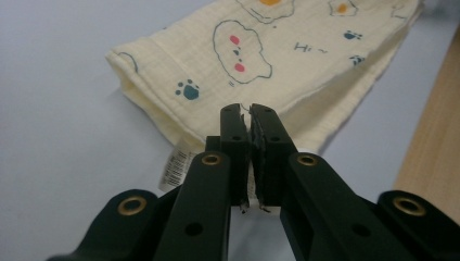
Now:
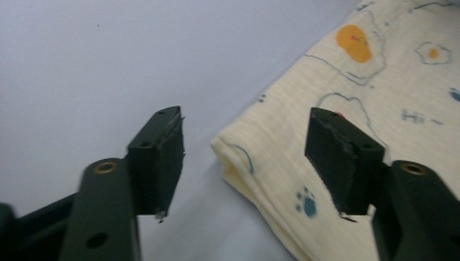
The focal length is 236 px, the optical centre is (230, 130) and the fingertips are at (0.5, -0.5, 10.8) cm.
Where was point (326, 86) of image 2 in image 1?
[227, 14]
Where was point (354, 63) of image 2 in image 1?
[259, 3]
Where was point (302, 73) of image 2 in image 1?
[209, 4]
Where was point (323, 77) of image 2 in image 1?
[227, 7]
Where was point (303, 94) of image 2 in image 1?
[204, 17]
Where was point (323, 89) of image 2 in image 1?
[225, 16]
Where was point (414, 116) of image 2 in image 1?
[305, 47]
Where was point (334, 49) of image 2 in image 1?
out of view
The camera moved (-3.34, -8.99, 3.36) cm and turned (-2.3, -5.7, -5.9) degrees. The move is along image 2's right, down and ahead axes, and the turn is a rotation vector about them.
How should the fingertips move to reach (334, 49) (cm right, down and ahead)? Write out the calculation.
Match in image 1: out of view, so can't triangulate
Depth ≈ 19.2 cm
Right of the camera = (x - centre x) * depth / focal length = (334 - 230) * 19.2 / 236 = 8.5 cm
Down from the camera = (y - centre y) * depth / focal length = (49 - 130) * 19.2 / 236 = -6.6 cm
Offset = (right, down, depth) - fingertips = (8.5, -6.6, 19.2) - (0.5, -0.5, 10.8) = (8.0, -6.1, 8.4) cm
If I closed now, would that point be between the fingertips? no
